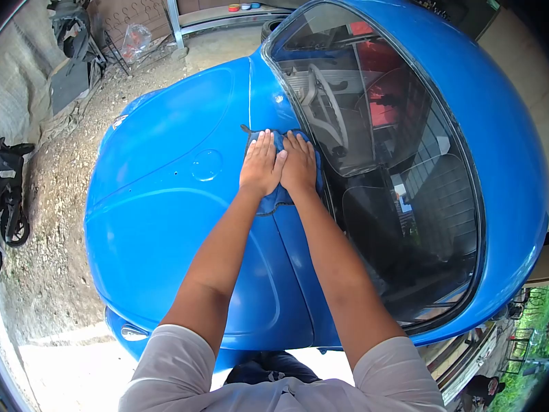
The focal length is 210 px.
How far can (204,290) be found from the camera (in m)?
0.275

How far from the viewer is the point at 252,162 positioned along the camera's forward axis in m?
0.516

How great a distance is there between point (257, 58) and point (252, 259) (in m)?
0.754

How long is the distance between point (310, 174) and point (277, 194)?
0.314 feet

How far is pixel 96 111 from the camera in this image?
1477 millimetres

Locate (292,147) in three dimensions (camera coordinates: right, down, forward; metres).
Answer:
(0.046, -0.145, 0.509)

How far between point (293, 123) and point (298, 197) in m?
0.239

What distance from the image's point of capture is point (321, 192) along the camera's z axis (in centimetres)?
51.4

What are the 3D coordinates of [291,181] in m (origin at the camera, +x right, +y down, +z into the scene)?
(0.039, -0.055, 0.484)

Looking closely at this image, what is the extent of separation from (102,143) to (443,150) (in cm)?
136.6

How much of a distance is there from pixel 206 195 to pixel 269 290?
0.985ft

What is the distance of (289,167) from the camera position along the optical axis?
19.16 inches

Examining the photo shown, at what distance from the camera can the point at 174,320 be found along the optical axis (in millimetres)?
236

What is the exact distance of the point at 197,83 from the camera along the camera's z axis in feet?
2.240

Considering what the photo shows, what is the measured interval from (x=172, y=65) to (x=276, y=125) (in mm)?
2023

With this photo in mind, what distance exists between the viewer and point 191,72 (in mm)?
1676

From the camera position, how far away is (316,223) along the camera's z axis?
15.69 inches

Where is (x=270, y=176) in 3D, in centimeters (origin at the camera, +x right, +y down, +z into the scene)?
(-1.0, -6.9, 48.9)
